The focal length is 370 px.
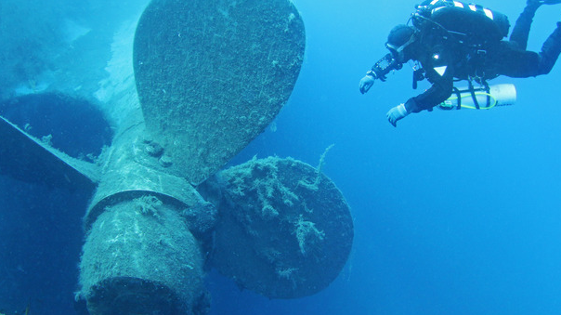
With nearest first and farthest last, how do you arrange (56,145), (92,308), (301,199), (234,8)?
(92,308)
(234,8)
(301,199)
(56,145)

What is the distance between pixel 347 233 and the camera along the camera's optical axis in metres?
5.78

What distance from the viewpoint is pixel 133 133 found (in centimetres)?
493

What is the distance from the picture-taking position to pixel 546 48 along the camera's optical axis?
5.91m

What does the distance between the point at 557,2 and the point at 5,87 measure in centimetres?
1069

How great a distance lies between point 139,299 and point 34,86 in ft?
21.8

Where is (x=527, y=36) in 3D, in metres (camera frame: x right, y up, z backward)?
(4.10, 2.01, -6.13)

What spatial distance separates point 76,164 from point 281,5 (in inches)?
119

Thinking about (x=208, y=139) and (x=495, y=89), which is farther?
(x=495, y=89)

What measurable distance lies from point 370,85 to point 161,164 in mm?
3198

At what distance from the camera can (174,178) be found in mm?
4236

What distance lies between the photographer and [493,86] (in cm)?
580

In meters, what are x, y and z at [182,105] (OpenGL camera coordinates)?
(-1.18, 0.62, -4.34)

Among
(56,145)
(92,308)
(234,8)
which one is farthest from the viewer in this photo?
(56,145)

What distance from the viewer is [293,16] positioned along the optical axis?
3803 mm

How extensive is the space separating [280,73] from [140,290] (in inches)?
98.1

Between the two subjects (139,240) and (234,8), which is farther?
(234,8)

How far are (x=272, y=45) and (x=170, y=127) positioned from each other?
5.34 feet

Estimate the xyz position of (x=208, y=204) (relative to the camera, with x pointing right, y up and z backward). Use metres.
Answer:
(-0.79, -0.51, -3.97)

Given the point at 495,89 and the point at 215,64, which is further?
the point at 495,89

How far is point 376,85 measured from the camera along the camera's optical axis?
18.7 meters

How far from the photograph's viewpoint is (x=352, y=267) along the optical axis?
13792 millimetres

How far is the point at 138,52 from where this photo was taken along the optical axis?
4.32 m
